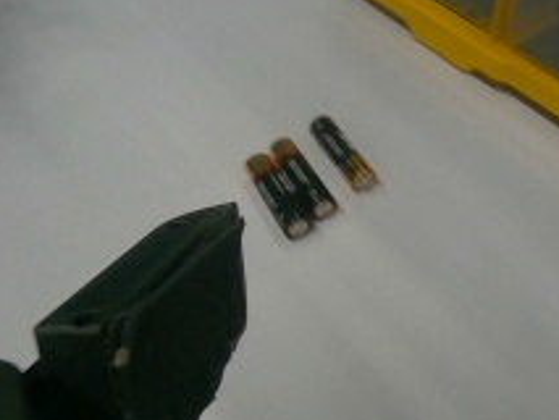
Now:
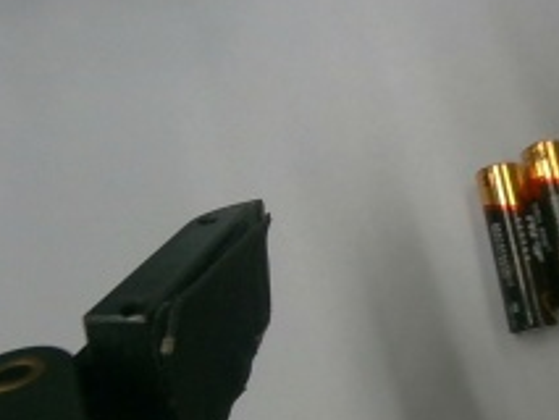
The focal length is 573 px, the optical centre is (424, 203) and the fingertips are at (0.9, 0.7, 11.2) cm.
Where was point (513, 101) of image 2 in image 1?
[256, 128]
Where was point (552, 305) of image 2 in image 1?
[305, 213]
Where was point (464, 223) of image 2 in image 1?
[242, 193]
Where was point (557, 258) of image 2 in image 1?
[301, 190]
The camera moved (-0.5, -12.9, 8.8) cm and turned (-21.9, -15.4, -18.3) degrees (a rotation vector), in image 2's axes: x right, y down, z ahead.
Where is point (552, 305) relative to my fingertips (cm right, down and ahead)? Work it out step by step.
In image 1: (305, 213)
Lens distortion: small
With the camera's turn undone = (305, 213) rotated by (21.9, 15.4, 18.3) degrees = (497, -27)
Shift in y = -27 − 305 = -332 px
Pixels from centre = -27 − 203 = -230 px
Depth = (focal length × move down − pixels from centre × move ahead) / shift = (573 × (-12.9) − (-230) × 8.8) / (-332) = (-7391.7 − (-2024)) / (-332) = -5367.7 / (-332) = 16.2 cm
Right of the camera = (x − centre x) × depth / focal length = (552 − 424) × 16.2 / 573 = 3.6 cm
Down from the camera = (y − centre y) × depth / focal length = (305 − 203) × 16.2 / 573 = 2.9 cm
Offset = (right, down, depth) − fingertips = (3.6, 2.9, 16.2) − (0.9, 0.7, 11.2) = (2.7, 2.2, 5.0) cm
Is that point where the fingertips would close? no
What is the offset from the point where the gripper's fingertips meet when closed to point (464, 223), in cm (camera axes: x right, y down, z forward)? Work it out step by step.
In image 1: (242, 193)
Lens distortion: small
With the camera's turn undone = (242, 193) rotated by (21.9, 15.4, 18.3) degrees = (441, -67)
Shift in y = -67 − 223 = -290 px
Pixels from centre = -67 − 203 = -270 px
Depth = (focal length × move down − pixels from centre × move ahead) / shift = (573 × (-12.9) − (-270) × 8.8) / (-290) = (-7391.7 − (-2376)) / (-290) = -5015.7 / (-290) = 17.3 cm
Right of the camera = (x − centre x) × depth / focal length = (464 − 424) × 17.3 / 573 = 1.2 cm
Down from the camera = (y − centre y) × depth / focal length = (223 − 203) × 17.3 / 573 = 0.6 cm
Offset = (right, down, depth) − fingertips = (1.2, 0.6, 17.3) − (0.9, 0.7, 11.2) = (0.3, -0.1, 6.1) cm
Is that point where the fingertips would close? no
